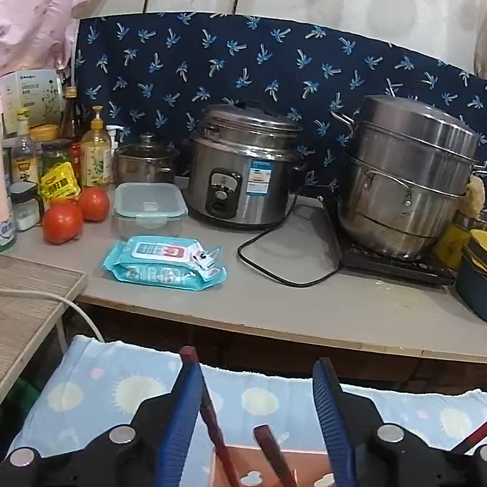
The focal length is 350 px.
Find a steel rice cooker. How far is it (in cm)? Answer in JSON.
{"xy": [246, 157], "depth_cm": 68.5}
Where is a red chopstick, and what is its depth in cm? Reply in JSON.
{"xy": [230, 470], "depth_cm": 21.0}
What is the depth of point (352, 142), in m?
0.682
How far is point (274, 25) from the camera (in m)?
0.759
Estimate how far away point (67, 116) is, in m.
0.763
